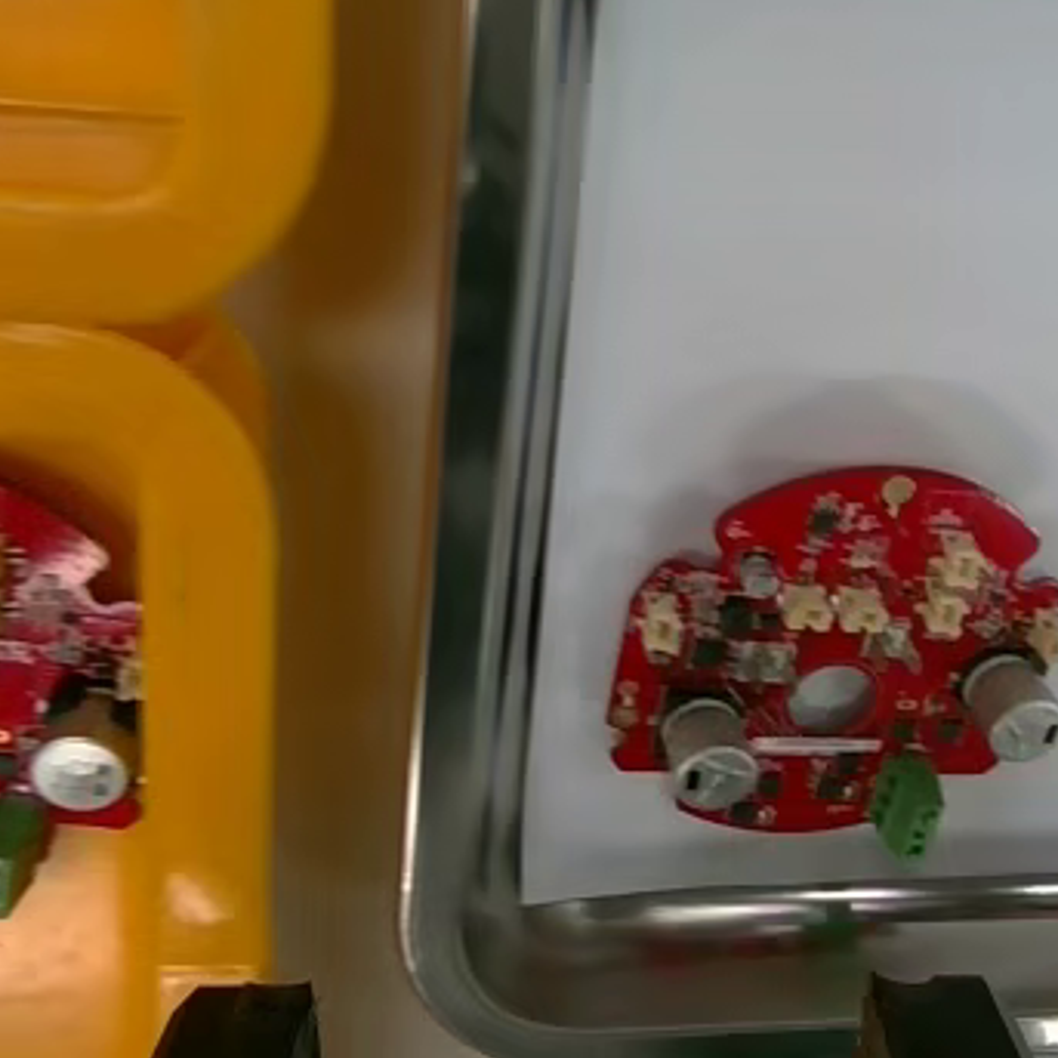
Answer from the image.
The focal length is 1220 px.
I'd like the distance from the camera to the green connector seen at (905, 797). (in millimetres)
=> 251 mm
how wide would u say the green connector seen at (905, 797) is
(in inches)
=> 0.6 in
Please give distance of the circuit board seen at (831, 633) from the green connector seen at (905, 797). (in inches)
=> 1.7 in
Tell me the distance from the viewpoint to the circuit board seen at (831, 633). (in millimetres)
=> 235 mm
